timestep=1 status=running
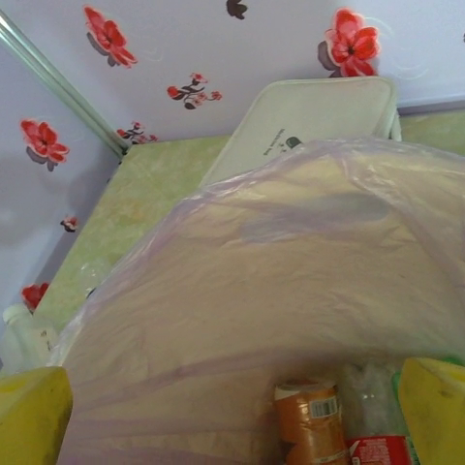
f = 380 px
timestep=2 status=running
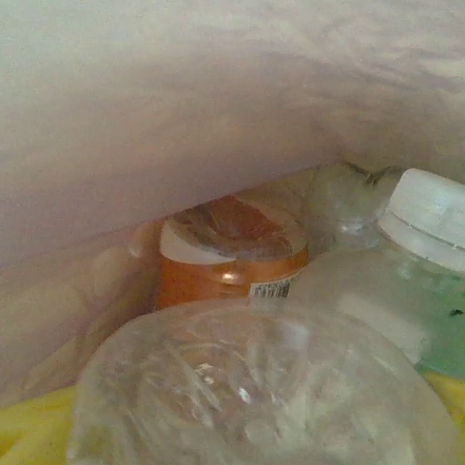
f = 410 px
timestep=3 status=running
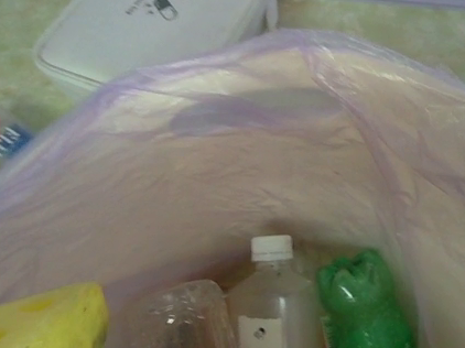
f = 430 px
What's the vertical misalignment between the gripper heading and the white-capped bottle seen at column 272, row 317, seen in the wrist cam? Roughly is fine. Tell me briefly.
Roughly 16 centimetres down.
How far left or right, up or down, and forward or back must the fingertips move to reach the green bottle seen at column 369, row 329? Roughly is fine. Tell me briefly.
Head 6 centimetres right, 20 centimetres down and 16 centimetres forward.
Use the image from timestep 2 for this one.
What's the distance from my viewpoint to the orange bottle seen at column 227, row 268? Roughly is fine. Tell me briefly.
I'd say 14 centimetres.
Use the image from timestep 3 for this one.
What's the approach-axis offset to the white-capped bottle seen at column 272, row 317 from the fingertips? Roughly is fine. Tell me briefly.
About 14 centimetres, forward only.
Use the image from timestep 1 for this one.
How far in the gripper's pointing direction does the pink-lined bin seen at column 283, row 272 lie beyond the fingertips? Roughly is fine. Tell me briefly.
Something like 16 centimetres.
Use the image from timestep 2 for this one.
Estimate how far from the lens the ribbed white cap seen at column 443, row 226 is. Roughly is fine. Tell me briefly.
Approximately 9 centimetres.
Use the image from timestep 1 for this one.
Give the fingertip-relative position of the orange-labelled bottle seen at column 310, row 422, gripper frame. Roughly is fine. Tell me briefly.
7 centimetres right, 20 centimetres down and 15 centimetres forward in the gripper frame.
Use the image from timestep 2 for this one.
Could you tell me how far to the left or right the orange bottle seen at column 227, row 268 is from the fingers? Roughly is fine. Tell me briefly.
Estimate: 1 centimetre left.
